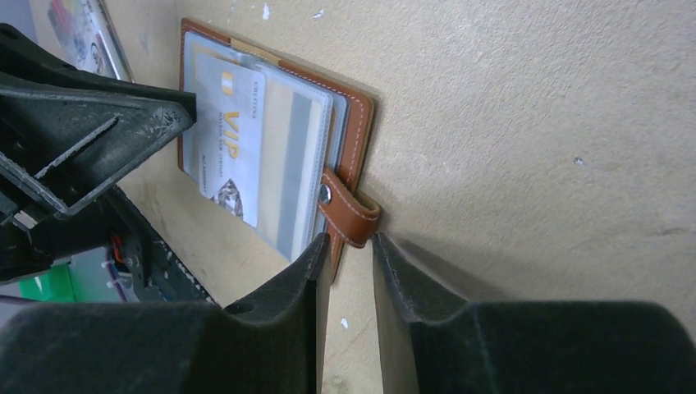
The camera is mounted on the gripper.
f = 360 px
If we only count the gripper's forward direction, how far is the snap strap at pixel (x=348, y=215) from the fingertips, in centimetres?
Estimated 1.0 centimetres.

